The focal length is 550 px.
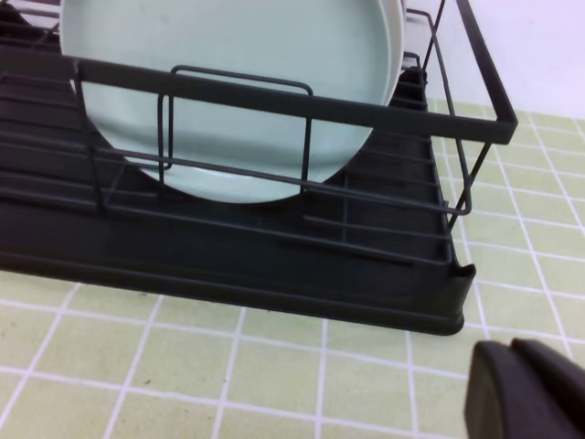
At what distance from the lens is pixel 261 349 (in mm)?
303

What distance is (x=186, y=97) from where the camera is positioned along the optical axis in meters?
0.273

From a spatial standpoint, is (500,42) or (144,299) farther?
(500,42)

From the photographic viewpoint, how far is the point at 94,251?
0.331 m

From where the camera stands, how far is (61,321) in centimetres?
30.1

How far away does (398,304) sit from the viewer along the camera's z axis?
1.067ft

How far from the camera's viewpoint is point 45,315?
0.303 meters

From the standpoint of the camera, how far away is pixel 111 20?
13.54 inches

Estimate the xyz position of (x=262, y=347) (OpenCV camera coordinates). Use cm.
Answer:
(-1.1, 6.1, 30.3)

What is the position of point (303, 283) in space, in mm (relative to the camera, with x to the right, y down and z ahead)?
(13, 29, 331)

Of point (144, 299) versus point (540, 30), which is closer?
point (144, 299)

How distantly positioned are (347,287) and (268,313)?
0.051 meters

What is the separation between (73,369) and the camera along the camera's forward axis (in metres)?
0.280

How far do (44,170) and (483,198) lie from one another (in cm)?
32.3

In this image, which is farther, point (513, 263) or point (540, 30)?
point (540, 30)

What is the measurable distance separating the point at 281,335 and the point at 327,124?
0.142m

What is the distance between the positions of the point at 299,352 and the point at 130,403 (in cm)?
9.1
